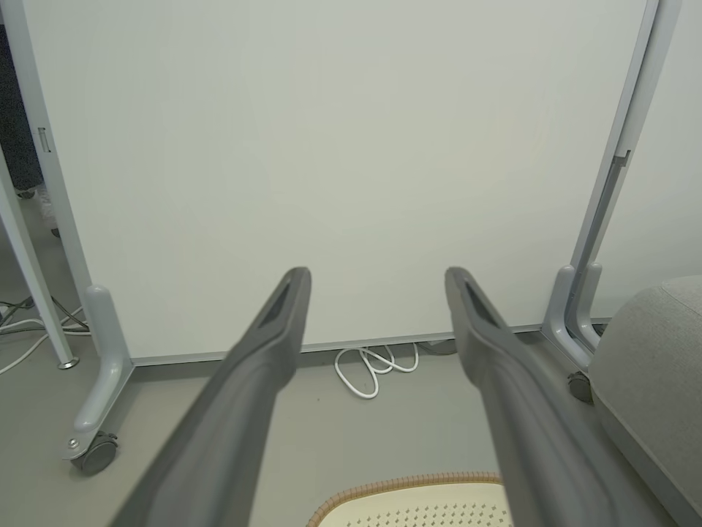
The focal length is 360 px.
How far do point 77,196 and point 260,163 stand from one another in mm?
292

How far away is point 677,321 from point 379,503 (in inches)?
18.92

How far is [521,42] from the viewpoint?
0.552 meters

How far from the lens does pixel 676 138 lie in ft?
2.161

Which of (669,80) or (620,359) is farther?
(669,80)

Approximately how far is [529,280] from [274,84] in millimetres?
648

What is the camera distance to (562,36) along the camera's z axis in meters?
0.552

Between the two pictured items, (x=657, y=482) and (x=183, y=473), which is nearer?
(x=183, y=473)

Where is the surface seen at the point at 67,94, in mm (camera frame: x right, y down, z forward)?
(-406, -242, 530)

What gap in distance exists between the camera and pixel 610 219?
2.419 ft

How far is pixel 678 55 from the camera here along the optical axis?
58.1 cm

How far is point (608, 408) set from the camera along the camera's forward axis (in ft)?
1.865

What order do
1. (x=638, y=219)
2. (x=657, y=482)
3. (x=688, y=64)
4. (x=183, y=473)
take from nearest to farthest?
(x=183, y=473), (x=657, y=482), (x=688, y=64), (x=638, y=219)

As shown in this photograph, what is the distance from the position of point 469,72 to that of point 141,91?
1.661ft

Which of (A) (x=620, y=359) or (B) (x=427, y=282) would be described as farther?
(B) (x=427, y=282)

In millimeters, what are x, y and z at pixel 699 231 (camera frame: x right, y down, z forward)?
(856, -77, 775)

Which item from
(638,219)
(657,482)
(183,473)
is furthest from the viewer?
(638,219)

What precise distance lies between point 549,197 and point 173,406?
0.860 metres

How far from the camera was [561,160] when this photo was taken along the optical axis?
2.148 feet

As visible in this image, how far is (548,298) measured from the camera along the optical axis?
2.663 feet

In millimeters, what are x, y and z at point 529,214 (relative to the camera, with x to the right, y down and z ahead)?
(365, -102, 699)

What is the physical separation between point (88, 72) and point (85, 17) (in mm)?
70

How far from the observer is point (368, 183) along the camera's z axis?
2.085ft
